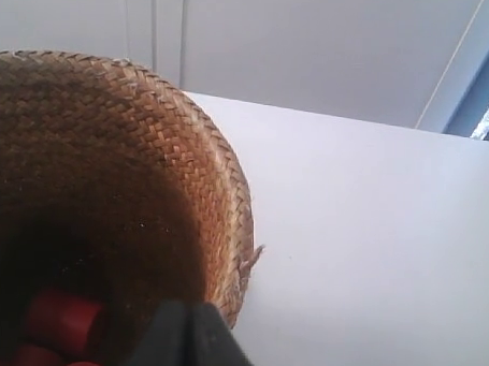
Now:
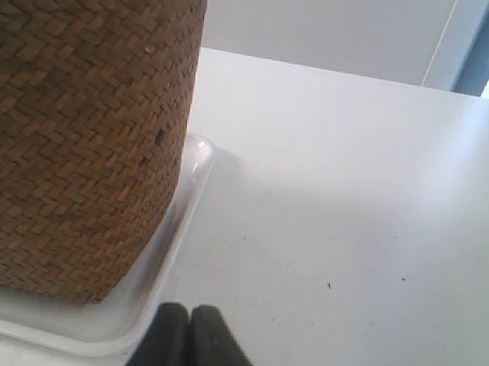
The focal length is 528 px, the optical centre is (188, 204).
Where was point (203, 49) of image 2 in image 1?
[216, 104]
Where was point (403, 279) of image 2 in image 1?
out of view
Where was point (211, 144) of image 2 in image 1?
hidden
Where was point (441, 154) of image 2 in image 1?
[447, 247]
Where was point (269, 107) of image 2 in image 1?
[281, 193]
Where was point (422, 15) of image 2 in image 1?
[450, 9]
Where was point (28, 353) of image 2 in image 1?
out of view
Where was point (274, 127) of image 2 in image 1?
[286, 225]
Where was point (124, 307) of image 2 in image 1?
out of view
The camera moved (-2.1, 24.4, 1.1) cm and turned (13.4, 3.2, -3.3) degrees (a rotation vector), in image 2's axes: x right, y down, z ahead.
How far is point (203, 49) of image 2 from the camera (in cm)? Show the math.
Same point in image 1: (216, 104)
Lens distortion: small
Corrected for the turn = (216, 104) rotated by (-13.4, -3.2, 3.3) degrees = (188, 230)
Disparity in y = 230 - 49 = 181 px
Pixels from centre = 230 - 204 = 26 px
Depth = (focal length * move down - pixels from centre * move ahead) / disparity = (528 * 24.4 - 26 * 1.1) / 181 = (12883.2 - 28.6) / 181 = 12854.6 / 181 = 71.0 cm
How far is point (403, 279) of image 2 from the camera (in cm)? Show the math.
Same point in image 1: out of view, so can't triangulate
Depth by eye ~ 38.1 cm
